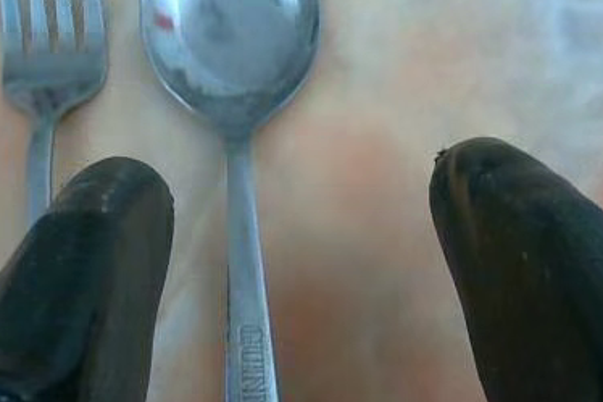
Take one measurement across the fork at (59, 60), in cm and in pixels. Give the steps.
Real span ≈ 2.4 cm
Edge pixels: (4, 63), (107, 58)
Span in pixels = √((107 − 4)² + (63 − 58)²) = 103 px
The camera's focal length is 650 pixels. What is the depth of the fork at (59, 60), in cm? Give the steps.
Distance = focal length × real span / span in pixels = 650 × 2.4 / 103 = 15.1 cm
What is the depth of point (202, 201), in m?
0.14
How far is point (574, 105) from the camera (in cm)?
15.2
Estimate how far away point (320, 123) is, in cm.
14.8
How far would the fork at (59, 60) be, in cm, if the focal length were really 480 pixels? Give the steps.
Distance = focal length × real span / span in pixels = 480 × 2.4 / 103 = 11.2 cm
